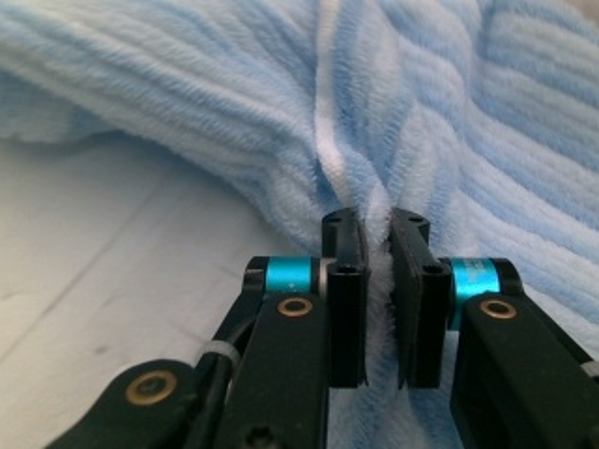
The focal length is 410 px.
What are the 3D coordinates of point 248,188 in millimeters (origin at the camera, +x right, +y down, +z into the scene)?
(-14, -10, 112)

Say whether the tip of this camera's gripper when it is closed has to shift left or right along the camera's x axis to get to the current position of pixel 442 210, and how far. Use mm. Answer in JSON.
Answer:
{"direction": "right", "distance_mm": 20}

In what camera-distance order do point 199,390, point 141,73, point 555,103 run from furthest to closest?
point 555,103 → point 141,73 → point 199,390

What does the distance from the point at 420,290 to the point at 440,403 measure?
0.027m

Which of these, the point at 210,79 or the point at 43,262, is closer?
the point at 210,79

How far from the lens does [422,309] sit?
0.245 ft

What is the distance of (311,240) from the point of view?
105 millimetres

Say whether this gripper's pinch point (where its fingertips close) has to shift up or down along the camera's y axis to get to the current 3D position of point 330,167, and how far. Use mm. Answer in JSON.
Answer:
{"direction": "up", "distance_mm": 22}

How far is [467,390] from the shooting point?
70 millimetres

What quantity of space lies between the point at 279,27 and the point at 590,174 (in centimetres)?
11.2

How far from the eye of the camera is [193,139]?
0.333 ft

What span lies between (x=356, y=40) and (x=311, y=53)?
1.4cm

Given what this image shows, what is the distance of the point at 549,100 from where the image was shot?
0.471 ft

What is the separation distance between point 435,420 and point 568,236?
73 mm

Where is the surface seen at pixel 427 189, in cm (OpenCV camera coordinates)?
(3.5, -0.9, 10.8)

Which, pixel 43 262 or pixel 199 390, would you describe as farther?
pixel 43 262

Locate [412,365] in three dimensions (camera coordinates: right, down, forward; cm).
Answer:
(2.3, 2.8, 7.9)

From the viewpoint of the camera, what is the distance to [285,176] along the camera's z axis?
0.342 ft

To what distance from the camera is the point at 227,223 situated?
0.381ft

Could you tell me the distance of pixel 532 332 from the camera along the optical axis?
6.0cm

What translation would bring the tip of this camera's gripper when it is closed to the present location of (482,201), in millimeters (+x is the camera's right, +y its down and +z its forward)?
(39, -15, 13)

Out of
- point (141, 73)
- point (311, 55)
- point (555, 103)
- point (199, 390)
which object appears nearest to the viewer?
point (199, 390)

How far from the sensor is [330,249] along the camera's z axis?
0.090 m

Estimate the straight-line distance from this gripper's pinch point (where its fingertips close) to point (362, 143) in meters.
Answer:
0.030

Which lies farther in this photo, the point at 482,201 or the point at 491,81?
the point at 491,81

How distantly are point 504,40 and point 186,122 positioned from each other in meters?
0.133

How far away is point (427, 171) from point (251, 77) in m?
0.053
